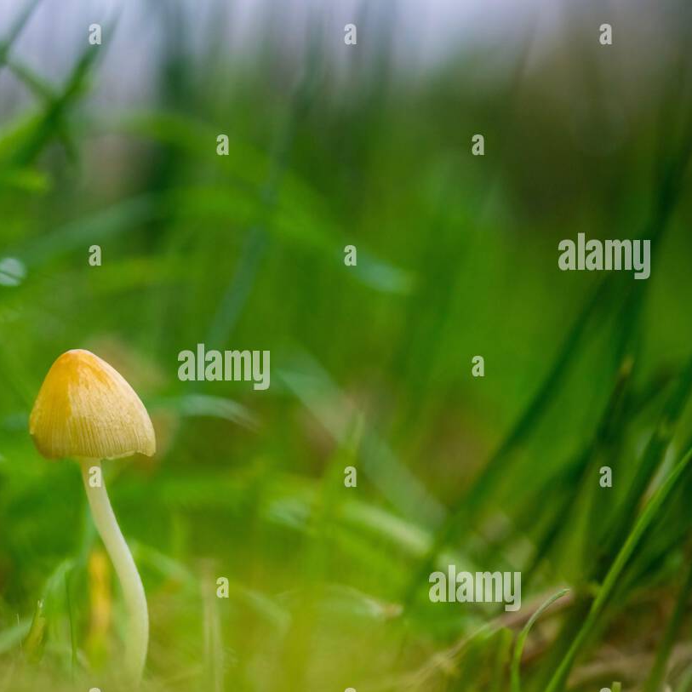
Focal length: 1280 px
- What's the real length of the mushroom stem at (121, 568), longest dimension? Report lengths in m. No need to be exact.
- 0.04 metres.
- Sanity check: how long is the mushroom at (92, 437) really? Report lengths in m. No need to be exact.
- 0.05 metres.
